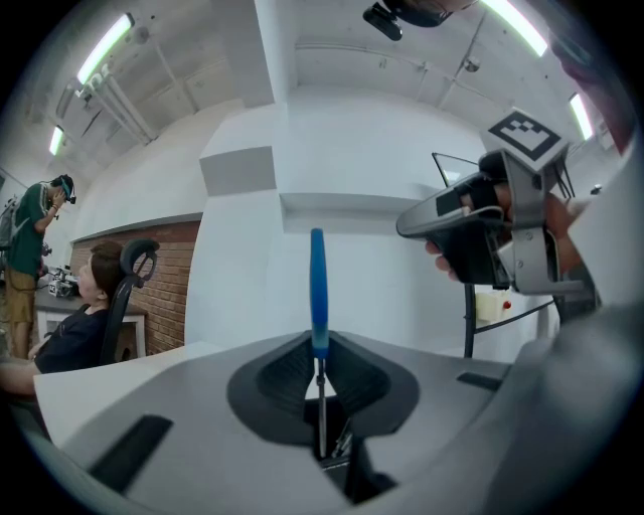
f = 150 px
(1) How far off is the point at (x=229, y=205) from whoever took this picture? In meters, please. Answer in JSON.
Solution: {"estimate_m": 0.660}
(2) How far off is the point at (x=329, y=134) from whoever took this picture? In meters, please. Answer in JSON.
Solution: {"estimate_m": 0.837}
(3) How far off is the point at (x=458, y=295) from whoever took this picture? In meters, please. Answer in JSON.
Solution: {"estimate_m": 0.727}
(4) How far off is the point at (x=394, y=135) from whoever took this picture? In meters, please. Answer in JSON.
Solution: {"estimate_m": 0.867}
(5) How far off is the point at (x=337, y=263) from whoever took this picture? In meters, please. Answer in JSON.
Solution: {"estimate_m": 0.774}
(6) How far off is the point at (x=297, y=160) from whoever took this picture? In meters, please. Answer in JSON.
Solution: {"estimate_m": 0.764}
